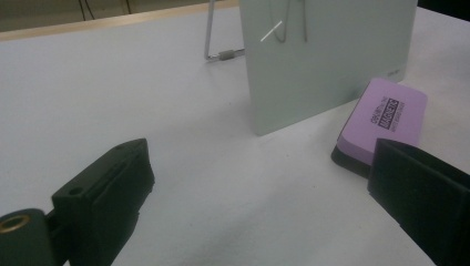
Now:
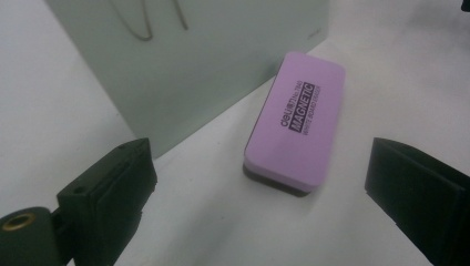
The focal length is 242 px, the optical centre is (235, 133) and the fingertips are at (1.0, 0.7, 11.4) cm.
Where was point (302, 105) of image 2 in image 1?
[388, 112]
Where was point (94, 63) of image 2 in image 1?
[249, 48]
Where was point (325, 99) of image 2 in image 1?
[409, 112]
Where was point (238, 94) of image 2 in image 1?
[328, 105]
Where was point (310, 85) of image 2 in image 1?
[395, 101]
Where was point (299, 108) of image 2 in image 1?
[386, 113]
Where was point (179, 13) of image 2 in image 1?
[305, 30]
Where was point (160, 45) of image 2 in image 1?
[289, 49]
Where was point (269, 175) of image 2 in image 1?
[360, 155]
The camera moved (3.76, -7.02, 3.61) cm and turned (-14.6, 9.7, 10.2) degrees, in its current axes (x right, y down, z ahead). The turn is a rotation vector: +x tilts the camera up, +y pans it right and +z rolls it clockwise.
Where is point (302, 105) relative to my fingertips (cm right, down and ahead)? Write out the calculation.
In image 1: (388, 112)
Lens distortion: small
Without the rotation = (388, 112) rotated by (14.6, -9.7, -10.2) degrees = (333, 29)
Parallax in y = 29 - 105 = -76 px
Pixels from centre = 29 - 133 = -104 px
Depth = (focal length * move down - pixels from centre * move ahead) / parallax = (242 * (-7.02) - (-104) * 3.61) / (-76) = (-1698.84 - (-375.44)) / (-76) = -1323.4 / (-76) = 17.4 cm
Right of the camera = (x - centre x) * depth / focal length = (302 - 235) * 17.4 / 242 = 4.8 cm
Down from the camera = (y - centre y) * depth / focal length = (105 - 133) * 17.4 / 242 = -2.0 cm
Offset = (right, down, depth) - fingertips = (4.8, -2.0, 17.4) - (1.0, 0.7, 11.4) = (3.8, -2.7, 6.0) cm
Would the fingertips close on that exact spot? no
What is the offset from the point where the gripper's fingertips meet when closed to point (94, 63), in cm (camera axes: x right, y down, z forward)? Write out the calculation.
In image 1: (249, 48)
Lens distortion: small
Without the rotation = (249, 48) rotated by (14.6, -9.7, -10.2) degrees = (183, -29)
Parallax in y = -29 - 63 = -92 px
Pixels from centre = -29 - 133 = -162 px
Depth = (focal length * move down - pixels from centre * move ahead) / parallax = (242 * (-7.02) - (-162) * 3.61) / (-92) = (-1698.84 - (-584.82)) / (-92) = -1114.02 / (-92) = 12.1 cm
Right of the camera = (x - centre x) * depth / focal length = (94 - 235) * 12.1 / 242 = -7.0 cm
Down from the camera = (y - centre y) * depth / focal length = (63 - 133) * 12.1 / 242 = -3.5 cm
Offset = (right, down, depth) - fingertips = (-7.0, -3.5, 12.1) - (1.0, 0.7, 11.4) = (-8.0, -4.2, 0.7) cm
Would the fingertips close on that exact spot? no
